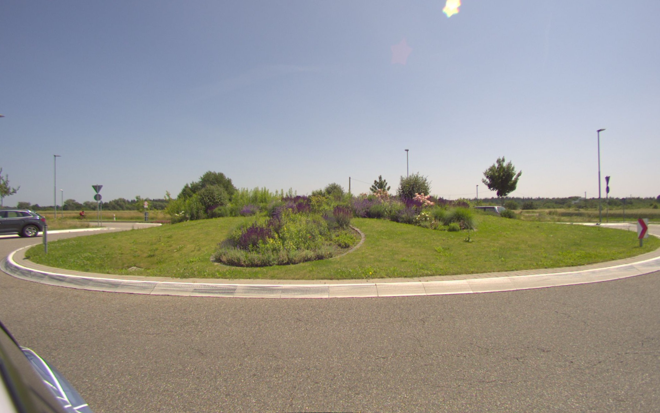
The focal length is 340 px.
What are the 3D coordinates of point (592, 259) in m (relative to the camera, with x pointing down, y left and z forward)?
(1.09, -5.56, 7.11)

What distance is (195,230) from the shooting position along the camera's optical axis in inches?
518

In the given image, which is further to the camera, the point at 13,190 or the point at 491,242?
the point at 13,190

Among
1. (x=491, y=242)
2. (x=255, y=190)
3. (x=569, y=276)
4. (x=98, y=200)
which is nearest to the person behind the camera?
(x=569, y=276)

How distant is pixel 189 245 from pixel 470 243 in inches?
319

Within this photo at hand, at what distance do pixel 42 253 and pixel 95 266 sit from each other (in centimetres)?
320

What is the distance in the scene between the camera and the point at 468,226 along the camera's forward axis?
11.2m

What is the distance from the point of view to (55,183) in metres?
40.7

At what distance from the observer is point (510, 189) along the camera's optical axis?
38.1 metres

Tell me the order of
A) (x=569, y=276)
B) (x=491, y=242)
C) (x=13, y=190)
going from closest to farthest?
(x=569, y=276) → (x=491, y=242) → (x=13, y=190)

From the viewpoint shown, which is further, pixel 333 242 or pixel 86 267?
pixel 333 242

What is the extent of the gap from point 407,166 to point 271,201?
26443 millimetres

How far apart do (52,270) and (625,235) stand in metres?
16.9

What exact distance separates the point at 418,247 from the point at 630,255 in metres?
4.54

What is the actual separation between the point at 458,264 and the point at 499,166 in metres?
37.0

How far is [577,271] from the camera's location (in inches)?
247

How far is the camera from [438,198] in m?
18.8

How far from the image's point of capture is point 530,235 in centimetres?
1041

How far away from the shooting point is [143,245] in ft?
36.1

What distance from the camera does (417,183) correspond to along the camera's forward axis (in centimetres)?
1696

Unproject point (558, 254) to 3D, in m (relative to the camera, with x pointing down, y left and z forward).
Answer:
(1.07, -5.26, 7.74)

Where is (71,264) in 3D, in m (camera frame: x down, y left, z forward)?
(1.31, 5.74, 7.78)

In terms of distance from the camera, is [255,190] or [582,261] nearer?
[582,261]
